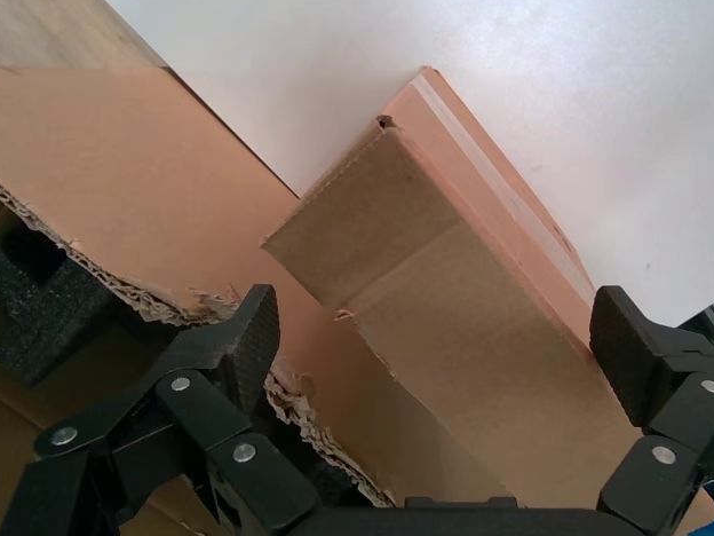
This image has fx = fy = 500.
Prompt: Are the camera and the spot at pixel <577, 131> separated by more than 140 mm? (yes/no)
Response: yes

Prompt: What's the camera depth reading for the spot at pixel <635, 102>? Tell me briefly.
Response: Somewhere near 336 mm.

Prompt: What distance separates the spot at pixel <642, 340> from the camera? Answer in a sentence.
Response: That's 119 mm.

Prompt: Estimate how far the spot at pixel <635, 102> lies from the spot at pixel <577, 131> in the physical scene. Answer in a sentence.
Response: My estimate is 43 mm.

